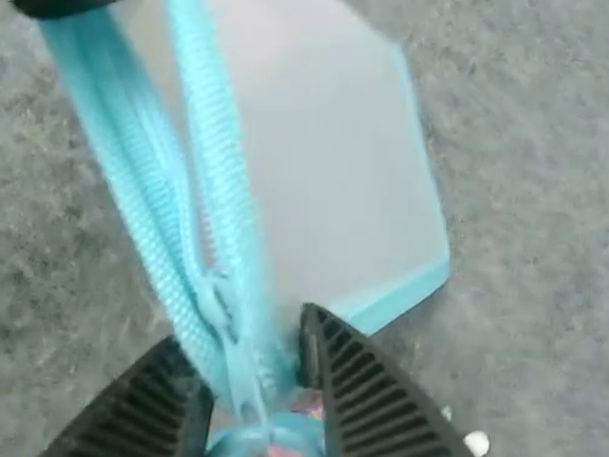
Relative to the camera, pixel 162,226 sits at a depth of 10.7 centimeters.
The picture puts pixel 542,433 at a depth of 29.9 centimeters.
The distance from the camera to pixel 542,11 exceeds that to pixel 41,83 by 11.4 centimeters.
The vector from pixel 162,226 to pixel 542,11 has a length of 33.8 centimeters.
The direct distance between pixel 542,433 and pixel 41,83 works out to 30.7 centimeters.
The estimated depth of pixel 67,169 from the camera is 23.8 centimeters.
